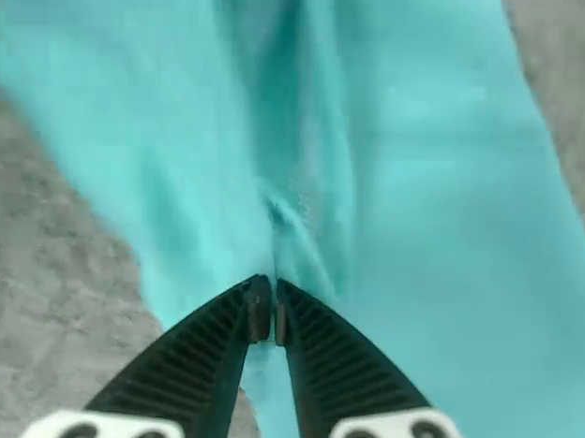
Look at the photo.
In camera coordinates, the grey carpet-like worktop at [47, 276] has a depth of six inches.
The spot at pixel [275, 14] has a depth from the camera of five inches.
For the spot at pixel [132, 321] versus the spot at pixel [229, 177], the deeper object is the spot at pixel [132, 321].
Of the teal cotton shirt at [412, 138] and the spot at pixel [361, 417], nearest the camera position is the spot at pixel [361, 417].
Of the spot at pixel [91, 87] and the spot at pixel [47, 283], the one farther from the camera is the spot at pixel [47, 283].
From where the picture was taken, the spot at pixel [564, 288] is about six inches away.
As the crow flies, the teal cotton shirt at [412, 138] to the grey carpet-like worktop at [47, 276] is five inches.
